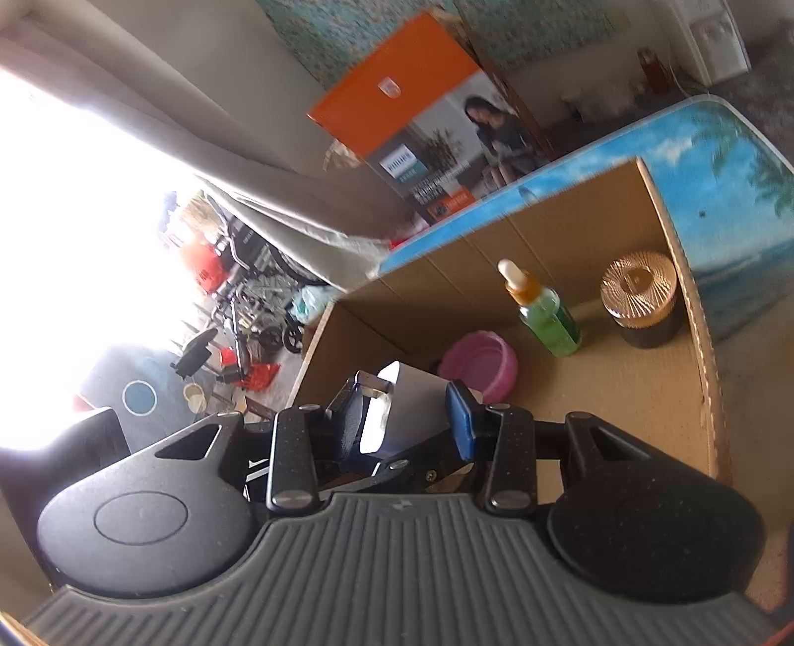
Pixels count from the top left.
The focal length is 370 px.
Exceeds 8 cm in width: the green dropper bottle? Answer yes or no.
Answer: no
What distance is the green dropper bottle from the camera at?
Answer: about 24.9 cm
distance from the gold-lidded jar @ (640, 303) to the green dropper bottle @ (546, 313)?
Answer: about 6.9 cm
